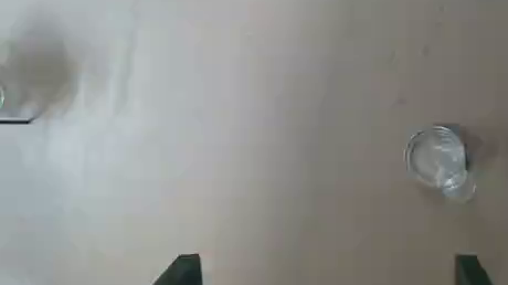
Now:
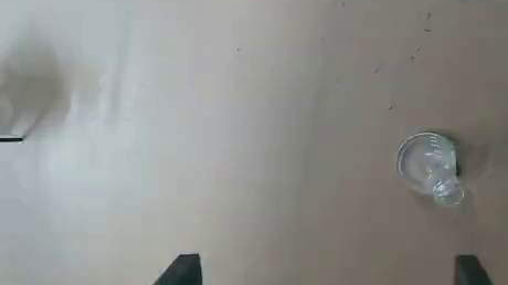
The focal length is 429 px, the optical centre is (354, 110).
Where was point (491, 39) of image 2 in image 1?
[503, 34]
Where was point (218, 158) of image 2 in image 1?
[225, 147]
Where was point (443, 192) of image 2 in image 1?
[452, 186]
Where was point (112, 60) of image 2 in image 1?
[120, 45]
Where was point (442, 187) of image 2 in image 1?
[451, 181]
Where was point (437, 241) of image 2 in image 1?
[443, 235]
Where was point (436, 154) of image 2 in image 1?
[445, 147]
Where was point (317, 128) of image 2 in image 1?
[326, 119]
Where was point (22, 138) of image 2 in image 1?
[29, 121]
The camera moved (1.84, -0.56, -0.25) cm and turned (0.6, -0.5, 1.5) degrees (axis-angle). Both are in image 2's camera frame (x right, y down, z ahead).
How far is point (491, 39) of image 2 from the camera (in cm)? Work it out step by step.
Match in image 1: (503, 34)
Lens distortion: small
Without the rotation = (503, 34) rotated by (-0.6, 0.5, -1.5) degrees = (505, 34)
Parallax in x = 505 - 491 = 14 px
Pixels from centre = 505 - 354 = 151 px
Depth = (focal length · move right - pixels from centre · move ahead) / parallax = (429 · 1.84 - 151 · (-0.25)) / 14 = (789.36 - (-37.75)) / 14 = 827.11 / 14 = 59.1 cm
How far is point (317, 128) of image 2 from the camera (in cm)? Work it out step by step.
Match in image 1: (326, 119)
Lens distortion: small
Without the rotation = (326, 119) rotated by (-0.6, 0.5, -1.5) degrees = (330, 124)
Parallax in x = 330 - 317 = 13 px
Pixels from centre = 330 - 354 = -24 px
Depth = (focal length · move right - pixels from centre · move ahead) / parallax = (429 · 1.84 - (-24) · (-0.25)) / 13 = (789.36 - 6) / 13 = 783.36 / 13 = 60.3 cm
